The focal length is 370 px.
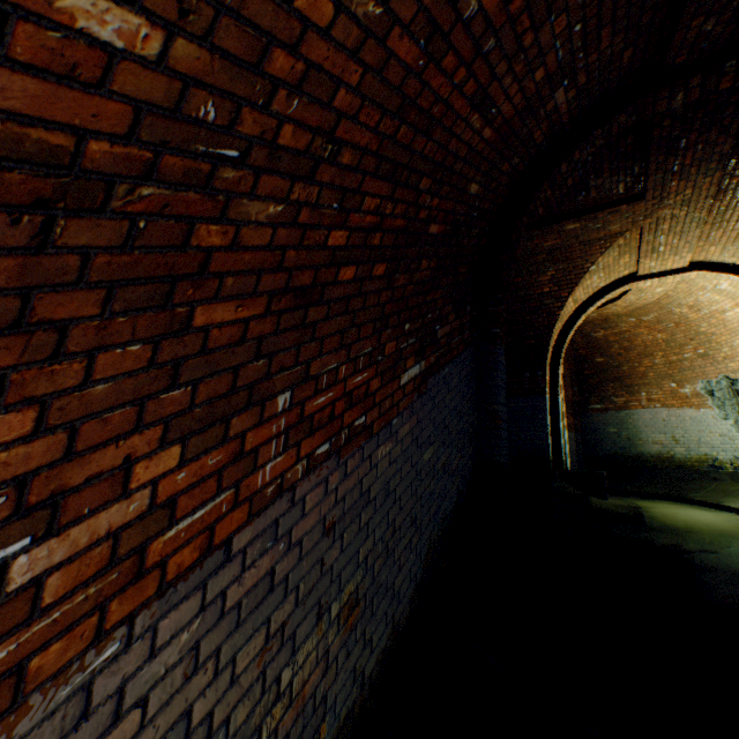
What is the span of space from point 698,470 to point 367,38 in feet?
40.7

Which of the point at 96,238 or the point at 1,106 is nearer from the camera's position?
the point at 1,106

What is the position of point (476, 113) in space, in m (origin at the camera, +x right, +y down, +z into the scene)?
(0.67, -1.59, 2.30)

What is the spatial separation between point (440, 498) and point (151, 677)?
2.25 meters

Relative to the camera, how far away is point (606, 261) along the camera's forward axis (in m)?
7.10

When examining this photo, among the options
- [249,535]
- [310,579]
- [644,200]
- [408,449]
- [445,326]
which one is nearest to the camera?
[249,535]

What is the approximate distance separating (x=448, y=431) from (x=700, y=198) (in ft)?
18.0

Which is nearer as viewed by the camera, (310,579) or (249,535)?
(249,535)

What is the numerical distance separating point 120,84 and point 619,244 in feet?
25.8

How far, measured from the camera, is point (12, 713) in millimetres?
845

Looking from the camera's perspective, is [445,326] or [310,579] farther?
[445,326]

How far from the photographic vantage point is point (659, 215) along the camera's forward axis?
575cm

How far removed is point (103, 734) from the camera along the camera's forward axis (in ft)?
3.25

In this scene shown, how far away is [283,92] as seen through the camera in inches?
46.4

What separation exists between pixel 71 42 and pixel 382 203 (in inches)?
56.5

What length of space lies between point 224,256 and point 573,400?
1277cm

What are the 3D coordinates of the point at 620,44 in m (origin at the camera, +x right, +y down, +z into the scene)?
(1.93, -2.50, 2.85)

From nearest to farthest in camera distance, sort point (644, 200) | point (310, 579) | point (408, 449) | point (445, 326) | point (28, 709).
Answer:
point (28, 709), point (310, 579), point (408, 449), point (445, 326), point (644, 200)

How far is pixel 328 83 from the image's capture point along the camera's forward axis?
1.30 metres

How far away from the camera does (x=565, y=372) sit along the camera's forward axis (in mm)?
11602

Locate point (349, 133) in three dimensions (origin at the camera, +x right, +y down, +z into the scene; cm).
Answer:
(-8, -97, 152)

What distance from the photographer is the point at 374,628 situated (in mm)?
2076

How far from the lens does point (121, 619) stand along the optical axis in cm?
104
